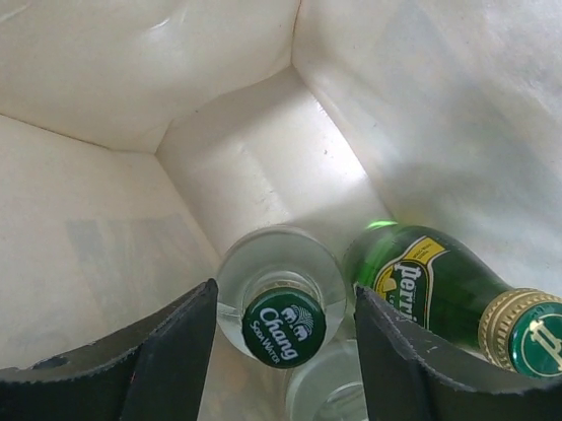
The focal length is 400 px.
Hit the Perrier sideways toward the nearest side edge of the frame. Which way is that, left or right?
Options: right | left
right
To keep clear of the Perrier, which way should the gripper head, right or left, from the camera's view?
Options: left | right
left
